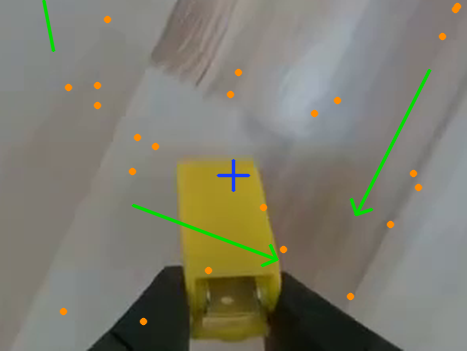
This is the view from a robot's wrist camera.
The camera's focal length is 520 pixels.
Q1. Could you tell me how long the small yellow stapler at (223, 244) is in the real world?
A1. 3.9 cm

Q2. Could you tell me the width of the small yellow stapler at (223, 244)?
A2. 1.8 cm

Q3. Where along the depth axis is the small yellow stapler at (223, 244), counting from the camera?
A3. 9.9 cm

